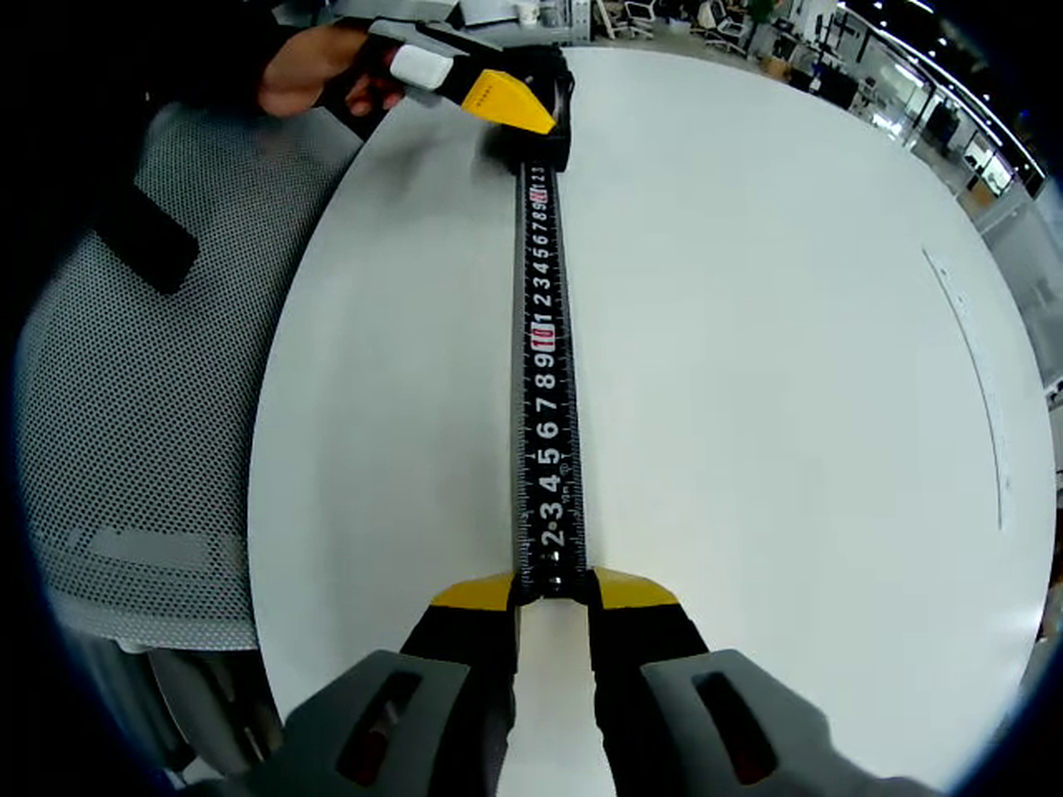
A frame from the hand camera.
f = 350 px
Can the hand, opened 0.01 m, get around the tape measure?
A: No B: Yes
-> A
How far into the scene is the tape measure, counting from the camera?
A: 0.024 m B: 0.011 m C: 0.053 m D: 0.115 m
-> D
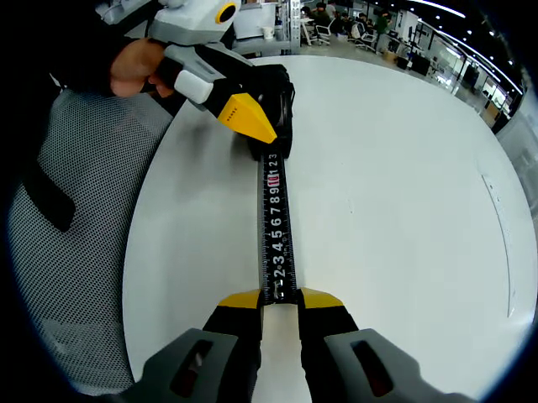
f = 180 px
How far into the scene is the tape measure at (x=279, y=281), counting from the camera?
A: 0.116 m B: 0.310 m C: 0.190 m D: 0.507 m
-> A
